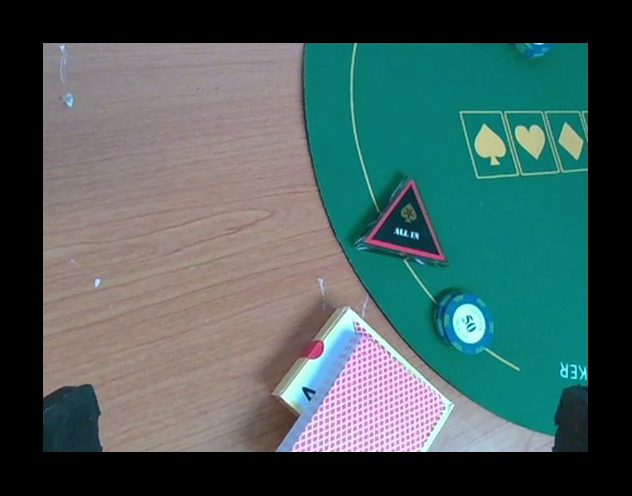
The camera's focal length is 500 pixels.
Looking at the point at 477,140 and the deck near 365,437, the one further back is the point at 477,140.
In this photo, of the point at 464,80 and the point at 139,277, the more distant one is the point at 464,80.
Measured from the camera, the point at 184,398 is 26.7 cm away.
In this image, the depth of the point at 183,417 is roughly 26.5 cm.
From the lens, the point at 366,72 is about 35.5 cm away.
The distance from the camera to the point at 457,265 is 34.7 cm.
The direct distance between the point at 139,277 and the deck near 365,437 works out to 15.0 cm.
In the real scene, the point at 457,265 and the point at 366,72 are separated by 15.3 cm, point to point.
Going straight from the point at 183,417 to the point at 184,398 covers 1.0 cm.
